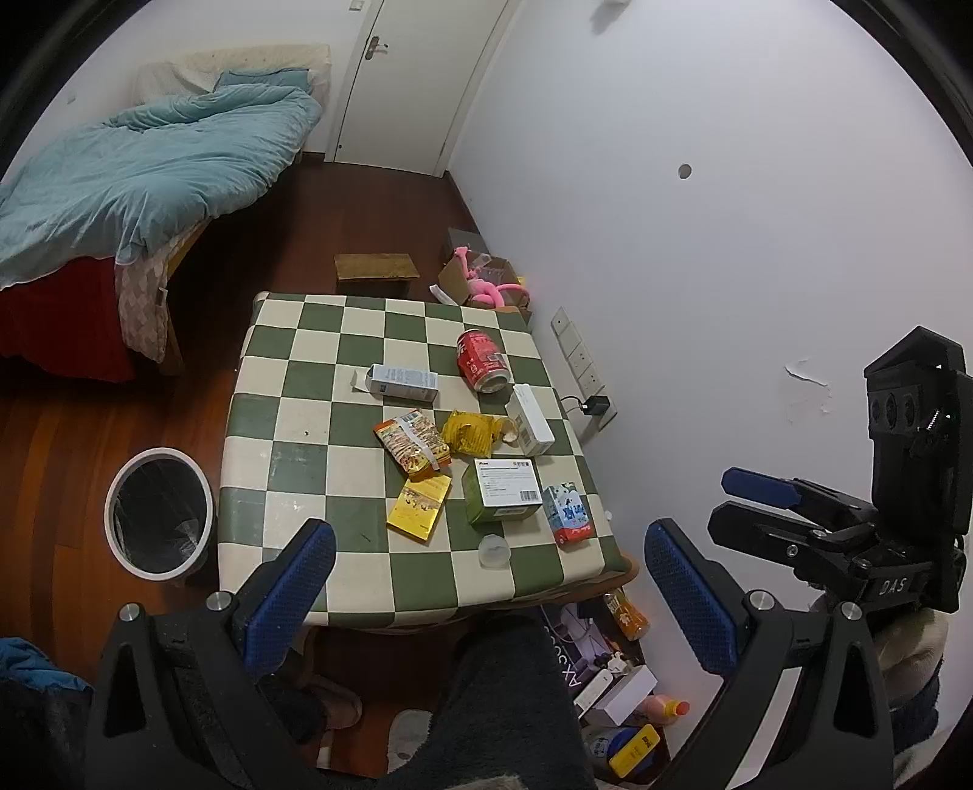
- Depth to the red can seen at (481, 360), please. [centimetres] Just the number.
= 61.3
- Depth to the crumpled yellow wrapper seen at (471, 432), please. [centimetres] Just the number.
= 53.0
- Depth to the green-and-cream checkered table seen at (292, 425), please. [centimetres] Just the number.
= 47.4
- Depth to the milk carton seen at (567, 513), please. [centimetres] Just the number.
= 52.0
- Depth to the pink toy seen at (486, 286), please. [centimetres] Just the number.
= 129.0
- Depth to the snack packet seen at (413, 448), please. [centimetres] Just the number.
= 49.2
